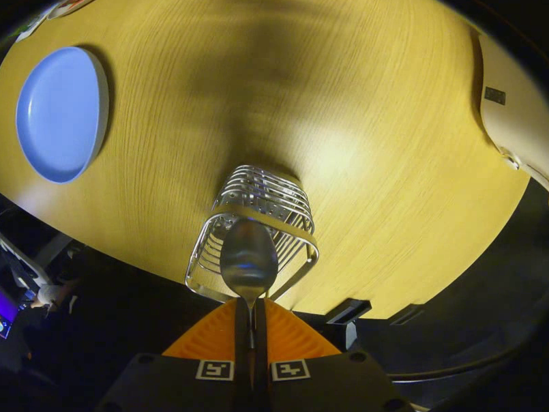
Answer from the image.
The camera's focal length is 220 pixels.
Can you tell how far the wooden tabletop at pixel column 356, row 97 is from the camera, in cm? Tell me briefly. The wooden tabletop at pixel column 356, row 97 is at a depth of 16.4 cm.
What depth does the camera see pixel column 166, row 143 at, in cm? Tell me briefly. Measured from the camera, pixel column 166, row 143 is 19.5 cm away.
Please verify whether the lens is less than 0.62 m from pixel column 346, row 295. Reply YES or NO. YES
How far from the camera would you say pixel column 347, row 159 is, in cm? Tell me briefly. The distance between the lens and pixel column 347, row 159 is 19.7 cm.
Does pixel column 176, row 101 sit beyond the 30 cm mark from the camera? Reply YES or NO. NO
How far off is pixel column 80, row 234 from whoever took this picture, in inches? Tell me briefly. Pixel column 80, row 234 is at a depth of 10.9 in.
